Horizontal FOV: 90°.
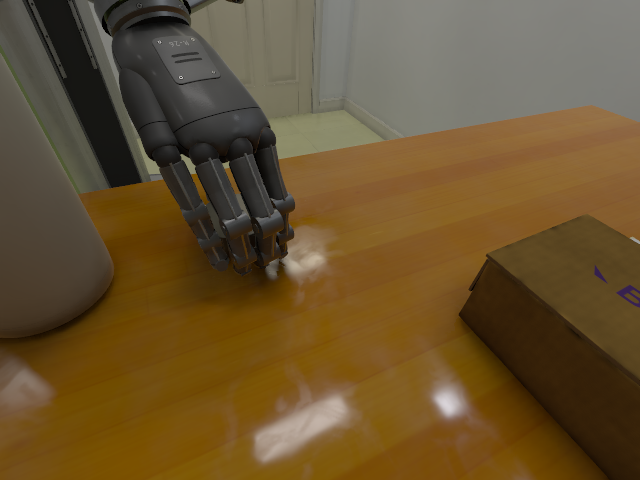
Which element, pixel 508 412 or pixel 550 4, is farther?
pixel 550 4

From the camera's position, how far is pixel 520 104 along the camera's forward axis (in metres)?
1.355

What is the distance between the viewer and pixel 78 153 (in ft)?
2.895

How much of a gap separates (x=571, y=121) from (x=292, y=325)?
2.241 feet

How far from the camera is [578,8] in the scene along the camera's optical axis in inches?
43.19

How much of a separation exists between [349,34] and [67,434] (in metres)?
2.622

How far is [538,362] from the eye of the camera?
213 millimetres

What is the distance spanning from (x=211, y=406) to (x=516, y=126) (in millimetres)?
649

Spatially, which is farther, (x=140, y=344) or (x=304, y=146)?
(x=304, y=146)

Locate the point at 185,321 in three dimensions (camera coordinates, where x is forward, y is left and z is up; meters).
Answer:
(0.256, 0.107, -0.065)

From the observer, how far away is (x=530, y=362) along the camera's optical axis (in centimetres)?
21.8

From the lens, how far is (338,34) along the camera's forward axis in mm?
2235

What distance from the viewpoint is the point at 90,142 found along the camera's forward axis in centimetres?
90.1

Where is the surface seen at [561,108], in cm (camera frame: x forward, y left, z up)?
(122.2, -91.6, 49.9)

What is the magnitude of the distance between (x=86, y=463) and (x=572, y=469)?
11.29 inches

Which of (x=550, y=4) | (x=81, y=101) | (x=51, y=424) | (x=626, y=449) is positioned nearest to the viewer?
(x=626, y=449)

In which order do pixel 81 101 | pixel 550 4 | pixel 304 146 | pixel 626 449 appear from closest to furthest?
pixel 626 449 < pixel 81 101 < pixel 550 4 < pixel 304 146

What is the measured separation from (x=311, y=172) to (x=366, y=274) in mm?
188

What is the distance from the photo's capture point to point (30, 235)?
7.90 inches

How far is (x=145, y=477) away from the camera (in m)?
0.182

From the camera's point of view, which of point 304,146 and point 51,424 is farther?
point 304,146

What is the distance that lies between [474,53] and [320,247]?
5.271 ft

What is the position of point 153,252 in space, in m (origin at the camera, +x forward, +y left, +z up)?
(0.310, 0.160, -0.012)
